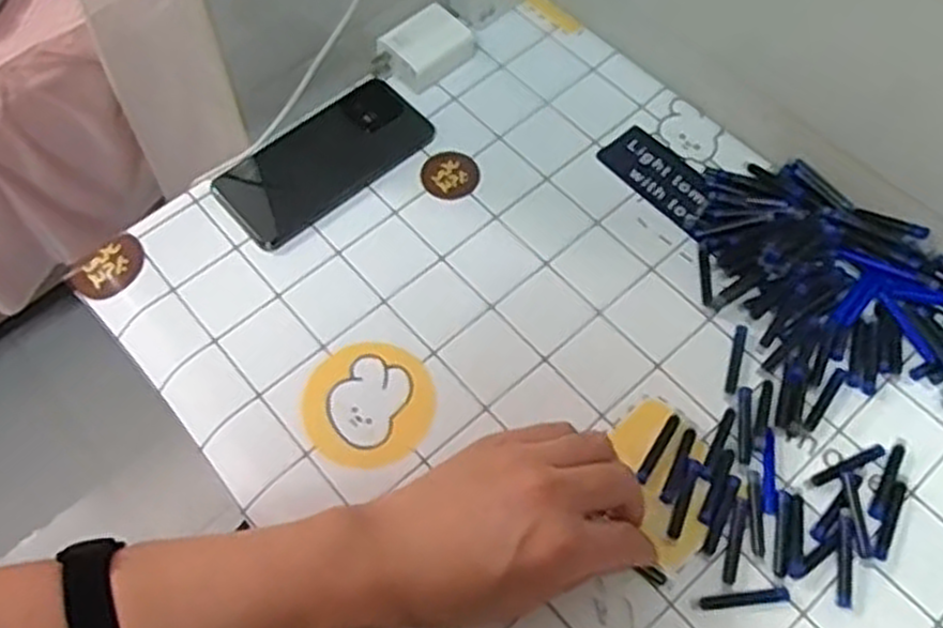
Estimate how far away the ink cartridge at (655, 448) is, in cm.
48.3
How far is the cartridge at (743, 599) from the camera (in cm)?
44.3
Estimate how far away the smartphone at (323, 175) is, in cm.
58.3
